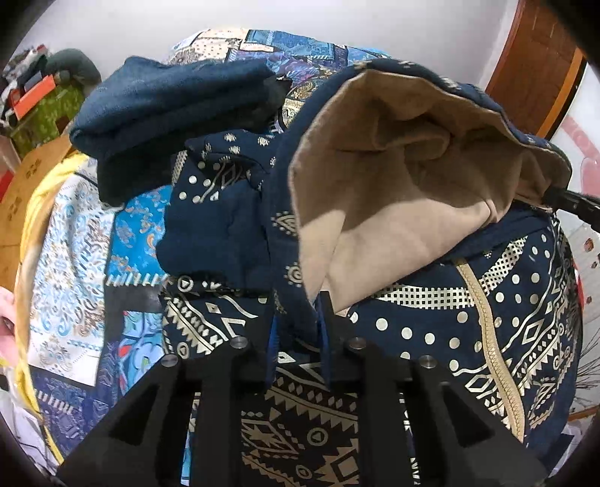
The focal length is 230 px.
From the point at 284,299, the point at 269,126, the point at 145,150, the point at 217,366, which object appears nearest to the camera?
the point at 217,366

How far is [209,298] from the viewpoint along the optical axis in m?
0.149

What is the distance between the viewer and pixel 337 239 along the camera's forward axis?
124 mm

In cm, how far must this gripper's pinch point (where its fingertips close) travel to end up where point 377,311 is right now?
4.9

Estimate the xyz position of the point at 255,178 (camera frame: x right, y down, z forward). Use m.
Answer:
(-0.035, -0.048, 0.171)

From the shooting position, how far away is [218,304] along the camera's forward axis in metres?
0.147

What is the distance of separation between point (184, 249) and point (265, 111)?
20.3cm

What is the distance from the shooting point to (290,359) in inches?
4.74

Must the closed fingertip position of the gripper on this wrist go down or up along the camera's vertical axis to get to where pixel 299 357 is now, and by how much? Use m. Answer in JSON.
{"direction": "down", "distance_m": 0.032}

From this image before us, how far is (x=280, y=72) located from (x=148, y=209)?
32.5cm

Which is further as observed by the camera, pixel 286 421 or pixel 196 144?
pixel 196 144

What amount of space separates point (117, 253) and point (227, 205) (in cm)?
15.5

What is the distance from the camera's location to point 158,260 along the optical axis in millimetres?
136

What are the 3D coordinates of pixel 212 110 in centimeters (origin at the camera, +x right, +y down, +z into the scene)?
(-9.8, -14.5, 21.1)

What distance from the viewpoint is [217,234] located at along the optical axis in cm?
15.4

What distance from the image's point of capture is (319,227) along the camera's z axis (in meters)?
0.117

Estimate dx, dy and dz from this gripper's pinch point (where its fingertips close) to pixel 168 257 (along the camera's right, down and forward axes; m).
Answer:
(-0.090, -0.024, 0.007)

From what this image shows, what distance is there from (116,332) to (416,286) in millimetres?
281

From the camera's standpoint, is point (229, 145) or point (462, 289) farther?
point (229, 145)

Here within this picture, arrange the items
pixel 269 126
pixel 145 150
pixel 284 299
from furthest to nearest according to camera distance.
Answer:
pixel 269 126
pixel 145 150
pixel 284 299

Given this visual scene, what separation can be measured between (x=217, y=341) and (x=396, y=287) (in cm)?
12.0

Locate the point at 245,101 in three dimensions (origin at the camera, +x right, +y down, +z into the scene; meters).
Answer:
(-0.064, -0.163, 0.227)

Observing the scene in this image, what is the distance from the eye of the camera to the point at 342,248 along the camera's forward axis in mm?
130

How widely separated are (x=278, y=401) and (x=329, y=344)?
6.4 centimetres

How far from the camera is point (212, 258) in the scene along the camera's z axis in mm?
142

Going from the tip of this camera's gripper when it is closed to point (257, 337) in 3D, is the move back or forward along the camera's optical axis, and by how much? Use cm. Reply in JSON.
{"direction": "back", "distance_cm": 4.9}

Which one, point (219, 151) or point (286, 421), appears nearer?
point (286, 421)
